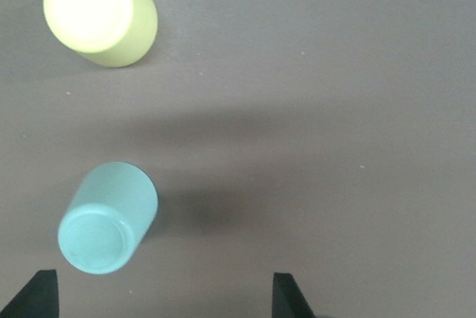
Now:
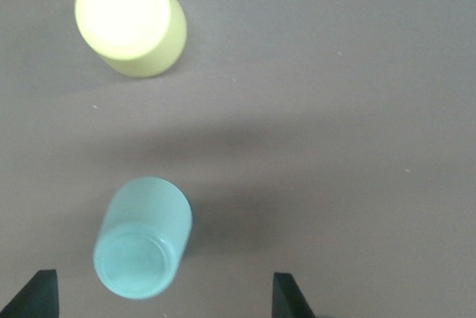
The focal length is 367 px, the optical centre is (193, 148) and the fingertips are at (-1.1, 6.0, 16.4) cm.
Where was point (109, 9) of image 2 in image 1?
[74, 5]
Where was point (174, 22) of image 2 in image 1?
[138, 17]
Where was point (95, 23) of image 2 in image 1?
[62, 17]
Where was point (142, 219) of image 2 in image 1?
[105, 201]
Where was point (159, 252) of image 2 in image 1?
[117, 232]
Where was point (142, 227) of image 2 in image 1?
[104, 209]
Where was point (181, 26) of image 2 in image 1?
[149, 20]
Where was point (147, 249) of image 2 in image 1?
[107, 229]
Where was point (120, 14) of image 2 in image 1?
[85, 10]
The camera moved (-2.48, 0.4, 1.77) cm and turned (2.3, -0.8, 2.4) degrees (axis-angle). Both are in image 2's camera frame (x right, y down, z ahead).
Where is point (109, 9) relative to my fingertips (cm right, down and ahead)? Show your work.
Same point in image 1: (74, 5)
Lens distortion: small
With the camera's turn undone = (74, 5) rotated by (-2.3, 0.8, -2.4) degrees = (76, 27)
Shift in x = 76 - 109 = -33 px
Pixels from centre = 76 - 193 = -117 px
Depth = (focal length * move right - pixels from centre * move ahead) / shift = (367 * (-2.48) - (-117) * 1.77) / (-33) = (-910.16 - (-207.09)) / (-33) = -703.07 / (-33) = 21.3 cm
Right of the camera = (x - centre x) * depth / focal length = (109 - 193) * 21.3 / 367 = -4.9 cm
Down from the camera = (y - centre y) * depth / focal length = (9 - 148) * 21.3 / 367 = -8.1 cm
From the fingertips = (right, down, depth) - fingertips = (-4.9, -8.1, 21.3) - (-1.1, 6.0, 16.4) = (-3.8, -14.1, 4.9) cm
Is that point where the fingertips would close? no
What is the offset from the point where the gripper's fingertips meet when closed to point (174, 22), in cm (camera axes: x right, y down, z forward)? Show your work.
Same point in image 1: (138, 17)
Lens distortion: small
With the camera's turn undone = (138, 17) rotated by (-2.3, 0.8, -2.4) degrees = (139, 36)
Shift in x = 139 - 174 = -35 px
Pixels from centre = 139 - 193 = -54 px
Depth = (focal length * move right - pixels from centre * move ahead) / shift = (367 * (-2.48) - (-54) * 1.77) / (-35) = (-910.16 - (-95.58)) / (-35) = -814.58 / (-35) = 23.3 cm
Right of the camera = (x - centre x) * depth / focal length = (174 - 193) * 23.3 / 367 = -1.2 cm
Down from the camera = (y - centre y) * depth / focal length = (22 - 148) * 23.3 / 367 = -8.0 cm
From the fingertips = (right, down, depth) - fingertips = (-1.2, -8.0, 23.3) - (-1.1, 6.0, 16.4) = (-0.1, -14.0, 6.9) cm
Is that point where the fingertips would close? no
